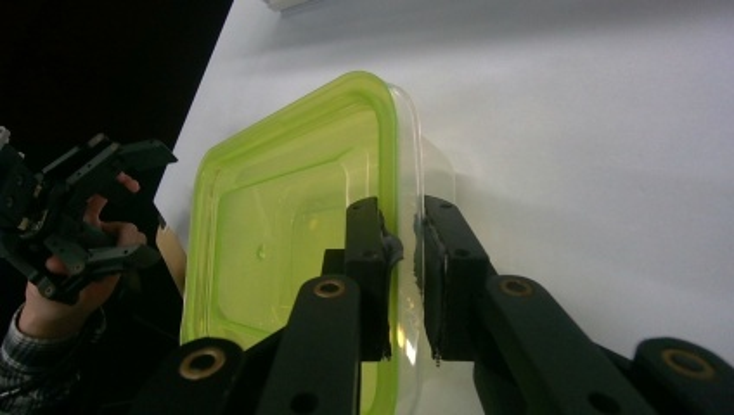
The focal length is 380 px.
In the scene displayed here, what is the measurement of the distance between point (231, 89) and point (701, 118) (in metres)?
0.40

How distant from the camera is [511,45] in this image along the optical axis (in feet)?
0.52

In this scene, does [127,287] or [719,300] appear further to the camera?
[127,287]

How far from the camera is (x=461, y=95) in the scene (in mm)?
170

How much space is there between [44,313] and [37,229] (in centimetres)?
9.2

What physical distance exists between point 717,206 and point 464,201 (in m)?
0.08

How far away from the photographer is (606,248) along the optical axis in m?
0.11

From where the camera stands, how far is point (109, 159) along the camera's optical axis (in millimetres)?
300

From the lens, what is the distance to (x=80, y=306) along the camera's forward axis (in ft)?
1.08

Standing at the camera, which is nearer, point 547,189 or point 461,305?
point 461,305

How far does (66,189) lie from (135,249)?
0.09m

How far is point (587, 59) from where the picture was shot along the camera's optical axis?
13.2 centimetres

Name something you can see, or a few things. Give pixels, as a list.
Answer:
- green box [286,225]

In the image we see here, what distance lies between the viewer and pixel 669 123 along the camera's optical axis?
0.11m

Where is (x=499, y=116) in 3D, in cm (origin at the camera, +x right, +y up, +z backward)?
(5.4, 3.7, -15.3)

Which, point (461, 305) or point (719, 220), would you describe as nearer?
point (461, 305)

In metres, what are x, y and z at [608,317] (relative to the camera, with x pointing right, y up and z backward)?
(0.070, -0.032, -0.109)

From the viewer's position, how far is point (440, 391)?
0.14 m
